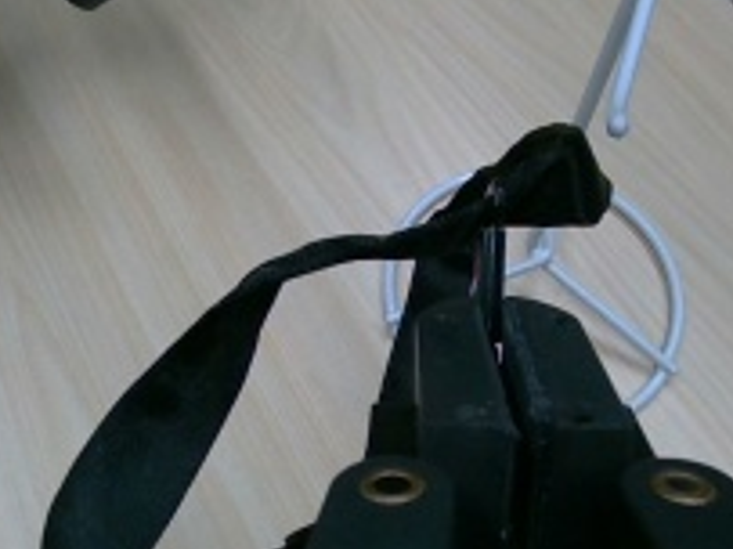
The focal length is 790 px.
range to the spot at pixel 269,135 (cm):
39.1
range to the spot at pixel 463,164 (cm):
38.7
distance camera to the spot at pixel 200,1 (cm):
43.4
